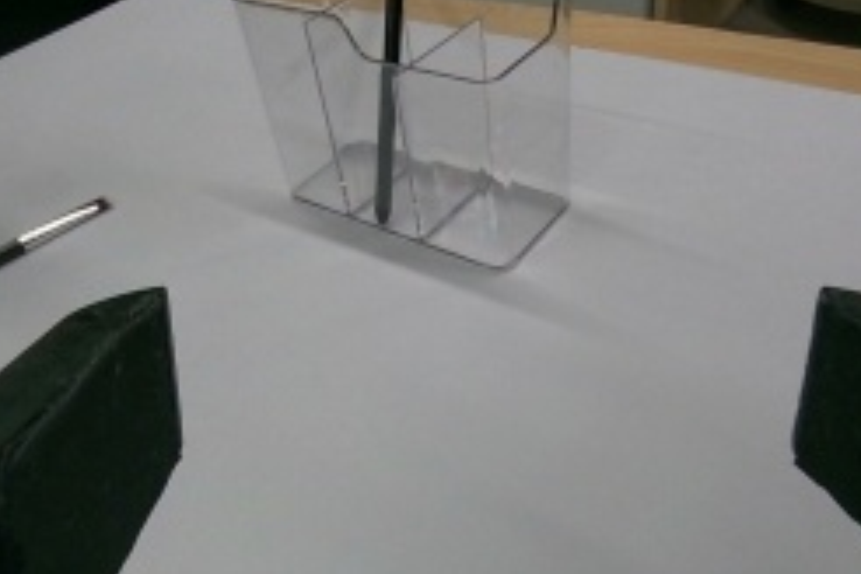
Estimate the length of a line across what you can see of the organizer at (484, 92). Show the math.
Physical size ≈ 13.3 cm
Edge pixels: (264, 92), (570, 125)
Size in the image = √((570 - 264)² + (125 - 92)²) = 308 px
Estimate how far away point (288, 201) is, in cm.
37.3
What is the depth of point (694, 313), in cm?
28.0
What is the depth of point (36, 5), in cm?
136.5
